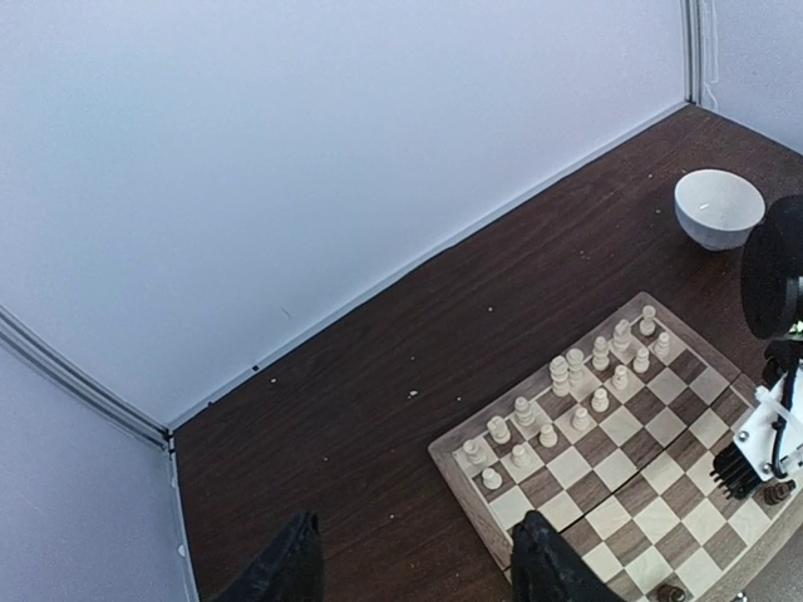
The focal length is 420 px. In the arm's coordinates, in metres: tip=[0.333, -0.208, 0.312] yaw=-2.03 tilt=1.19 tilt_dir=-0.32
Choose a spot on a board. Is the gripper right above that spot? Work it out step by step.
Board: pixel (625, 488)
Going straight down, the gripper lands at: (531, 594)
Gap right in the image ≈ 0.092 m
Gap up in the image ≈ 0.075 m
Image right, in the arm's axes = (cos(yaw), sin(yaw)) = (cos(-2.03), sin(-2.03)) = (-0.443, -0.896)
Image up, in the arm's axes = (-sin(yaw), cos(yaw)) = (0.896, -0.443)
Move = gap right × image right + gap up × image up = 0.092 × (-0.443, -0.896) + 0.075 × (0.896, -0.443) = (0.026, -0.116) m
Target = tip + move = (0.333, -0.208) + (0.026, -0.116) = (0.359, -0.324) m
Distance to move = √(0.026² + (-0.116)²) = 0.119 m
Lined up (within 0.02 m)? 0.119 ≥ 0.02, so no
